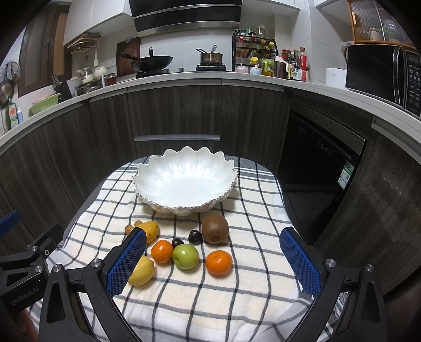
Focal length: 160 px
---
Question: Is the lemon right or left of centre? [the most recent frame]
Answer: left

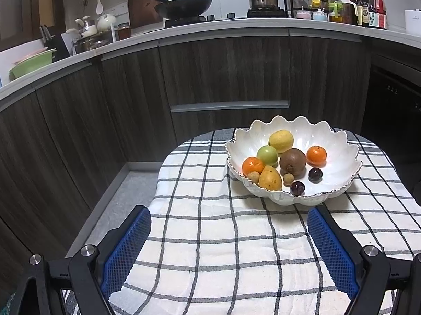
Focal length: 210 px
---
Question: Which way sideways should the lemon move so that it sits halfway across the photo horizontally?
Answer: left

